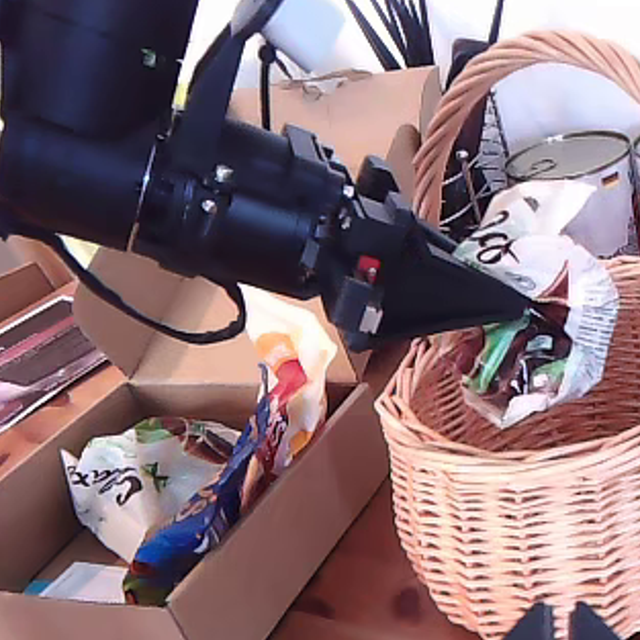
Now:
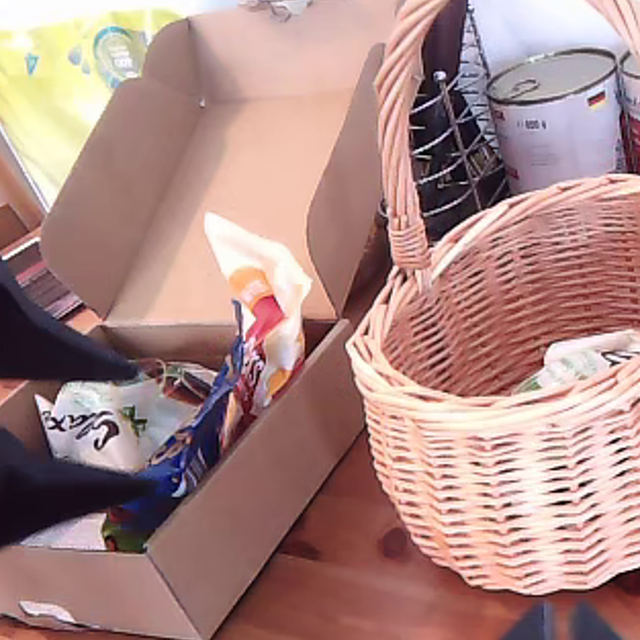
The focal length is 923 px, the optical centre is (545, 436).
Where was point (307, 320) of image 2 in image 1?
[330, 383]
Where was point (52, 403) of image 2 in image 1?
[77, 458]
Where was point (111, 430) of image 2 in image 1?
[134, 486]
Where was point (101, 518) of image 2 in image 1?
[122, 572]
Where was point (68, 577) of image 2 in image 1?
[87, 629]
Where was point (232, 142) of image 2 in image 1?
hidden
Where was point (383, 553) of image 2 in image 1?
[396, 612]
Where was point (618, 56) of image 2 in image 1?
[632, 139]
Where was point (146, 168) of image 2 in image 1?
hidden
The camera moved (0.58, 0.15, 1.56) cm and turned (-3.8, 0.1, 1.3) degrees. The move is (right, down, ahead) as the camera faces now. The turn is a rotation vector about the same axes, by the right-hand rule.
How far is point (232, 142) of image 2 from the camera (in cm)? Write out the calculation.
Same point in image 1: hidden, so can't triangulate
Estimated depth ≈ 69.4 cm
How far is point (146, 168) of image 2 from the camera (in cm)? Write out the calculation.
Same point in image 1: hidden, so can't triangulate
Estimated depth ≈ 67.0 cm
